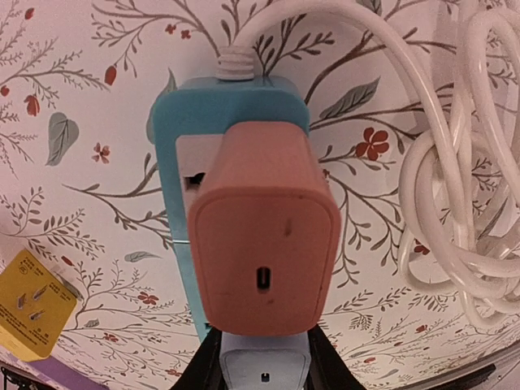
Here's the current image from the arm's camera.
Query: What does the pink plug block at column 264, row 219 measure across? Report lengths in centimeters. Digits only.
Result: 2.6
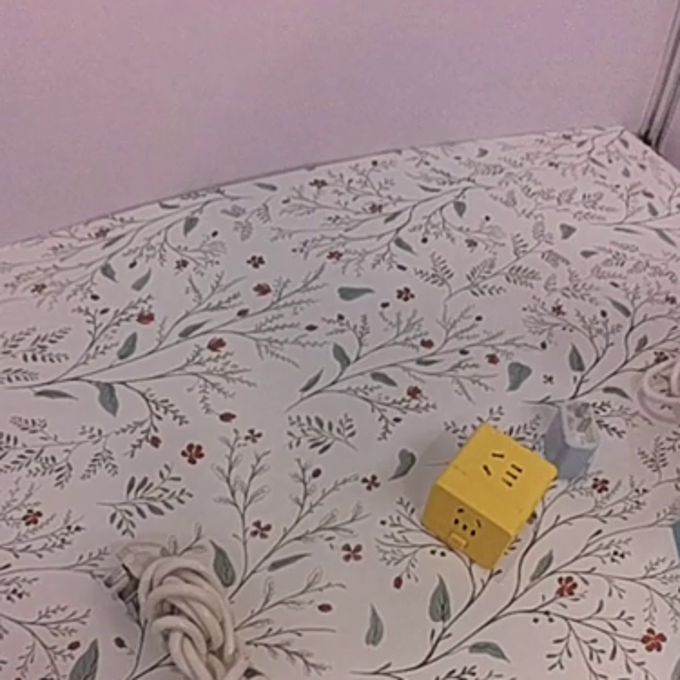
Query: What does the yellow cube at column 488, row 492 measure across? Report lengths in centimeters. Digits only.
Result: 5.7
